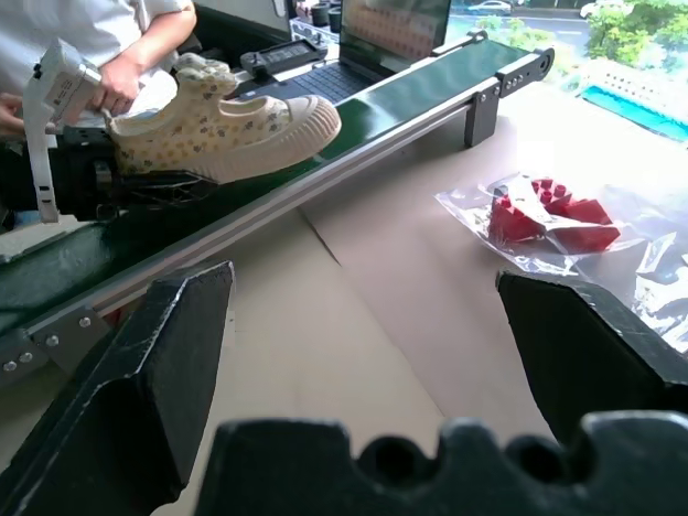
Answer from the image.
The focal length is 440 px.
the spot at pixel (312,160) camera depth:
397 mm.
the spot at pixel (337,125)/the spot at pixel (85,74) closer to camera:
The spot at pixel (85,74).
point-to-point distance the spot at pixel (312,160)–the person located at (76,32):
682 mm.
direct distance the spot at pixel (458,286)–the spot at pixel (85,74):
315 mm.
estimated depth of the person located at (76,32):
780 mm.
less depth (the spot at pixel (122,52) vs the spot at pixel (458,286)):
The spot at pixel (458,286).
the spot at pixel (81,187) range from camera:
314 mm.
